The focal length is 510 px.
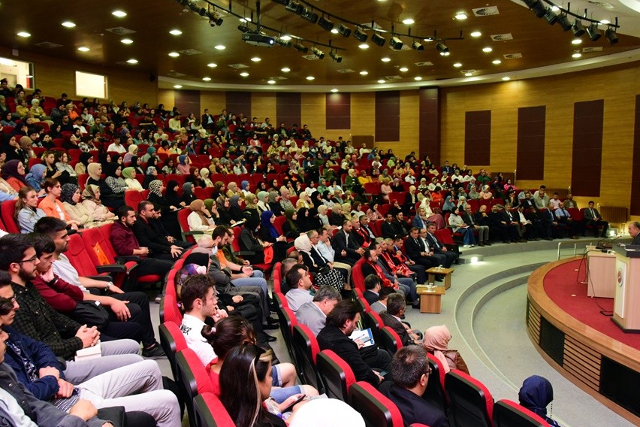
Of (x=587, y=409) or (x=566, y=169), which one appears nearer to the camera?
(x=587, y=409)

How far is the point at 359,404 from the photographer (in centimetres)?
212

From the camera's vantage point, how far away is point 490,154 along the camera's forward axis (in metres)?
16.0

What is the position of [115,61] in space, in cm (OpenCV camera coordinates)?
(-542, -403, 1383)

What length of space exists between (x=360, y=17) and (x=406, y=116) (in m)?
8.44

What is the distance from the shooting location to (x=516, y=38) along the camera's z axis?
35.3ft

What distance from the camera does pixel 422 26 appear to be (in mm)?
9880

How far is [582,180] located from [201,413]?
568 inches

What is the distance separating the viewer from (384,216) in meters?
10.2

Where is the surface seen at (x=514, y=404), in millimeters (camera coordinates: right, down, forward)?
(883, 866, 2298)

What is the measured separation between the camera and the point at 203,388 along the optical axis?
6.27ft

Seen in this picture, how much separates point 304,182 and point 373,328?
7518mm

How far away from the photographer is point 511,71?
1450 centimetres

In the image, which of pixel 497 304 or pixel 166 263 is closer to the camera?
pixel 166 263

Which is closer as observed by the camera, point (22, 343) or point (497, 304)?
point (22, 343)

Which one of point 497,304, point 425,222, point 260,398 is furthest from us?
point 425,222

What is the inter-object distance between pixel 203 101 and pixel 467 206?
1091 centimetres

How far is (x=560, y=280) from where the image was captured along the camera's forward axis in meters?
6.49

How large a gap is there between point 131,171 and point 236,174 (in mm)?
3280

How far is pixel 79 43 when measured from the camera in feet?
38.9

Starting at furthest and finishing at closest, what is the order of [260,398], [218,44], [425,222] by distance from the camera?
[218,44]
[425,222]
[260,398]

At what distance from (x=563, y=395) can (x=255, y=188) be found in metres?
6.88

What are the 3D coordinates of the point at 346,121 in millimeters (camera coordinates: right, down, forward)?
(957, -3278, 18417)
